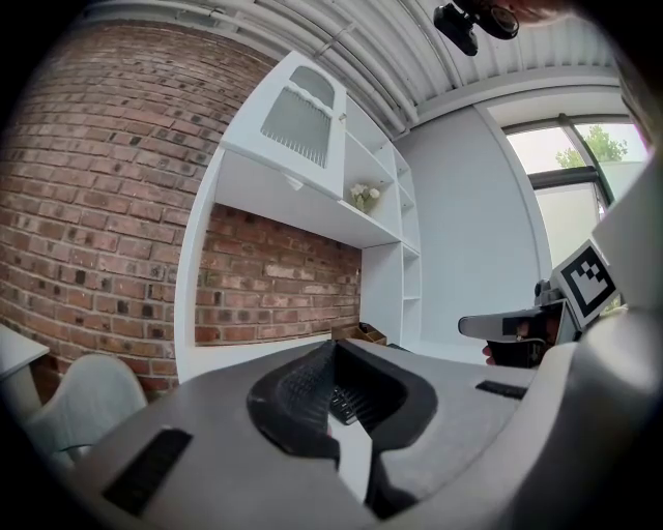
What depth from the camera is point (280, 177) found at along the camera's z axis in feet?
1.000

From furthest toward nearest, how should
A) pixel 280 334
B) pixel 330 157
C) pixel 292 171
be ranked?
pixel 280 334 → pixel 330 157 → pixel 292 171

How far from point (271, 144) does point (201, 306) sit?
0.497 meters

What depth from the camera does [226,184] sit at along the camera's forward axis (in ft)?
1.039

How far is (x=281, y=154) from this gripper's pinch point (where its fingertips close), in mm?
340

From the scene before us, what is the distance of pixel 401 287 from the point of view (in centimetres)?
64.2

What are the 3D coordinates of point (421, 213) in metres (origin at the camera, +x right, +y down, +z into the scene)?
(0.571, -0.319, 0.905)

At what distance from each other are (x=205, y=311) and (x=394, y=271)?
2.437ft

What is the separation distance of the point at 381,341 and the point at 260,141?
0.768m

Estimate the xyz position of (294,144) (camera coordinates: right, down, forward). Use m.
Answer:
(-0.087, -0.276, 0.307)

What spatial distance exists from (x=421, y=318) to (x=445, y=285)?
23.5 cm

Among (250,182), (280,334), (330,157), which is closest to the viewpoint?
(250,182)

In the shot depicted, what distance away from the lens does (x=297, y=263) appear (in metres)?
0.657

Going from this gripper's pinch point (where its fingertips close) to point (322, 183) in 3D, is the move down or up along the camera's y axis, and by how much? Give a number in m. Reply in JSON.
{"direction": "up", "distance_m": 0.241}

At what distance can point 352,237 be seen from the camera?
67.2 centimetres

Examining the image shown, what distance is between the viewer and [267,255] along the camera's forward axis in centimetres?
56.9

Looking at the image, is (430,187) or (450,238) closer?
(450,238)

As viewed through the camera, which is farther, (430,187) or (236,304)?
(430,187)

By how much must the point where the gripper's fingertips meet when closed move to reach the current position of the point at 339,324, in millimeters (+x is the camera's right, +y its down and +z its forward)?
(28, 271, 681)

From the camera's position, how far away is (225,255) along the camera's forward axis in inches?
18.29

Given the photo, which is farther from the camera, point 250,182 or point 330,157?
point 330,157

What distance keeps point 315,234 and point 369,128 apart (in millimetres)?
664

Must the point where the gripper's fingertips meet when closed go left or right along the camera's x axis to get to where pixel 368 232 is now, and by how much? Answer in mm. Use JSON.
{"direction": "right", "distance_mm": 134}

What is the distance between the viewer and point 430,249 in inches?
32.84

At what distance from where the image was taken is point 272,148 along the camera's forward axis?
262mm

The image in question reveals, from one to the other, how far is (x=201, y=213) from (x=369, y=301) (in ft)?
2.383

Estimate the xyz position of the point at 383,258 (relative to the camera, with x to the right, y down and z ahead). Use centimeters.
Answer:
(24.7, -2.4, 72.9)
